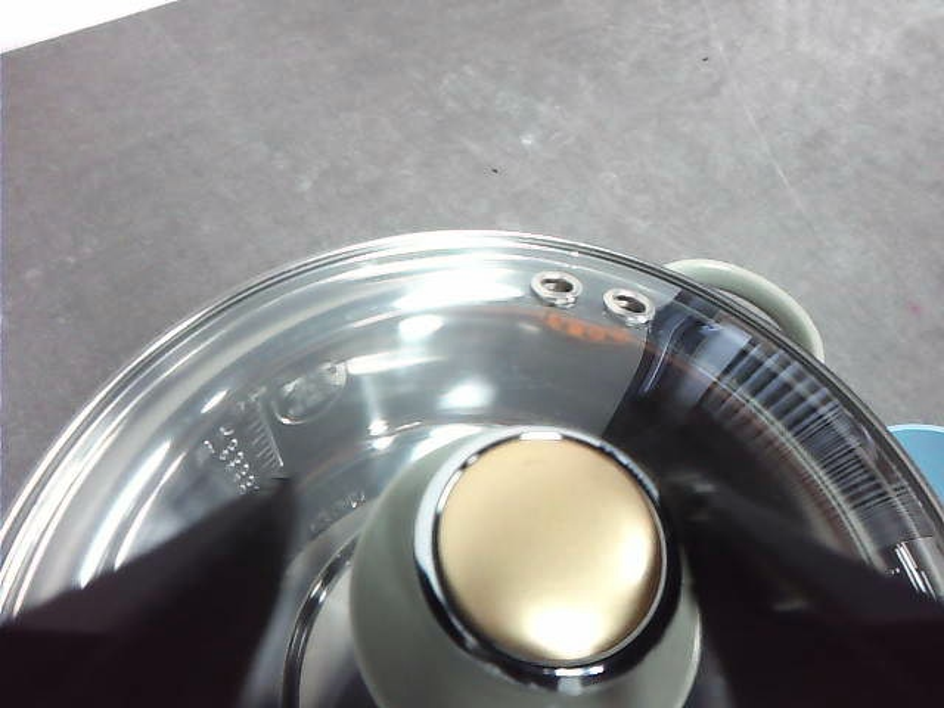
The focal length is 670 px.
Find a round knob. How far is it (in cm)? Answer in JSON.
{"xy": [549, 537], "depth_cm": 11.4}
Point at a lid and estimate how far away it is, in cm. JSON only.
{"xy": [369, 357], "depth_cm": 21.4}
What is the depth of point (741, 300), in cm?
24.7
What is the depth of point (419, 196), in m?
0.419
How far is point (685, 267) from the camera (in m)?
0.247
